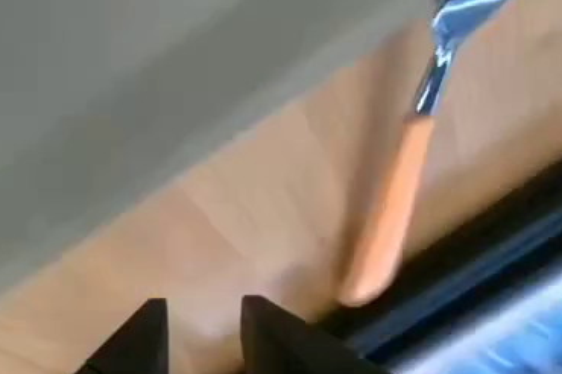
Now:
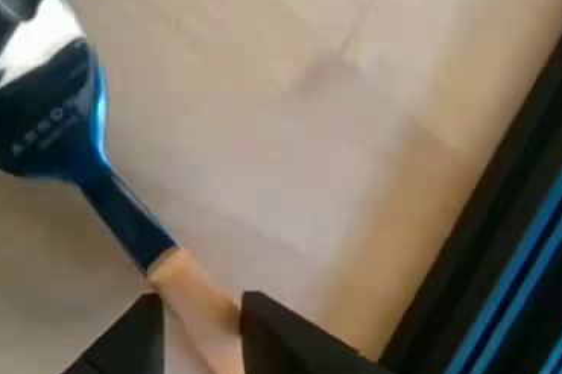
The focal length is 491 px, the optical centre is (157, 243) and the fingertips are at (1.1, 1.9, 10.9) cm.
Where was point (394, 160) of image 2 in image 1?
[539, 117]
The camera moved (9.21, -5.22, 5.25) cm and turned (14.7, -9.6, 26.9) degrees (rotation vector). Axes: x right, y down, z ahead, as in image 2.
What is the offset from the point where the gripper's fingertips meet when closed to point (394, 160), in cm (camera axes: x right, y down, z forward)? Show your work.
Same point in image 1: (539, 117)
Lens distortion: small
Corrected for the turn = (539, 117) rotated by (-14.7, 9.6, -26.9) degrees = (567, 47)
Disparity in x = 567 - 394 = 173 px
Pixels from centre = 567 - 157 = 410 px
Depth = (focal length * move right - pixels from centre * move ahead) / disparity = (491 * 9.21 - 410 * 5.25) / 173 = (4522.11 - 2152.5) / 173 = 2369.61 / 173 = 13.7 cm
Right of the camera = (x - centre x) * depth / focal length = (394 - 157) * 13.7 / 491 = 6.6 cm
Down from the camera = (y - centre y) * depth / focal length = (160 - 243) * 13.7 / 491 = -2.3 cm
From the fingertips = (right, down, depth) - fingertips = (6.6, -2.3, 13.7) - (1.1, 1.9, 10.9) = (5.5, -4.2, 2.8) cm
Between the fingers? no
